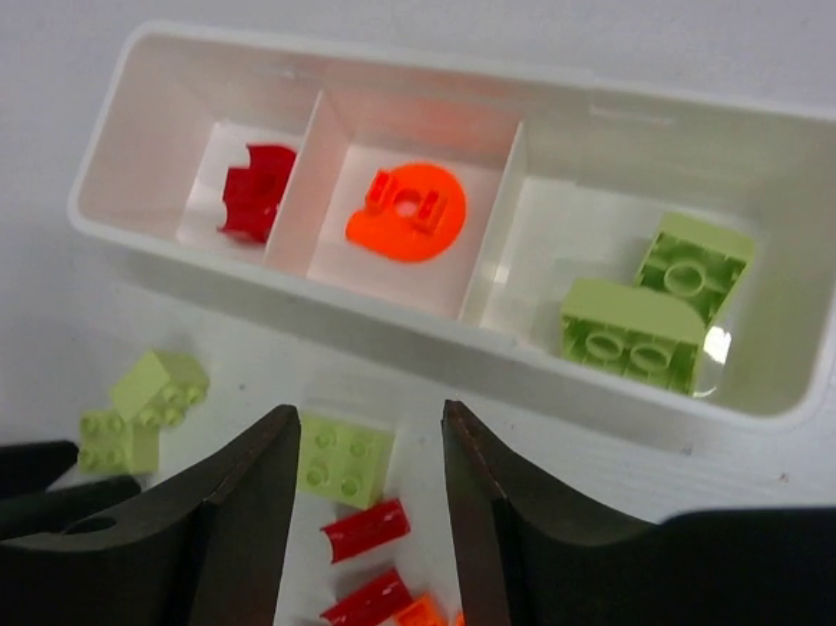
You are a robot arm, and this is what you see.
Input: In the camera view, which side of the pale green brick seen at (155,394), right or left, faces toward the gripper?
Output: Right.
Input: If the small red lego seen at (382,523) were knocked directly away from the pale green brick seen at (155,394), would it slide toward the right or left edge of the picture?
Output: Right.
